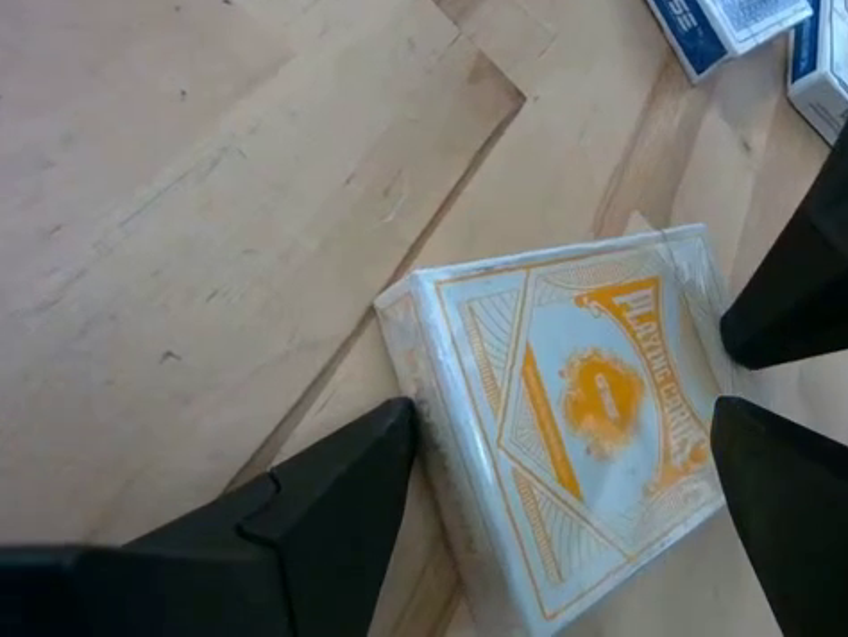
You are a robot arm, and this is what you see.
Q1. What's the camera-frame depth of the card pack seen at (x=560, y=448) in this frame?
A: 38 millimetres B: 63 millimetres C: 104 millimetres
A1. C

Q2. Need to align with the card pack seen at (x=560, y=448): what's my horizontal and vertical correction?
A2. 2 millimetres to the left and 2 millimetres down

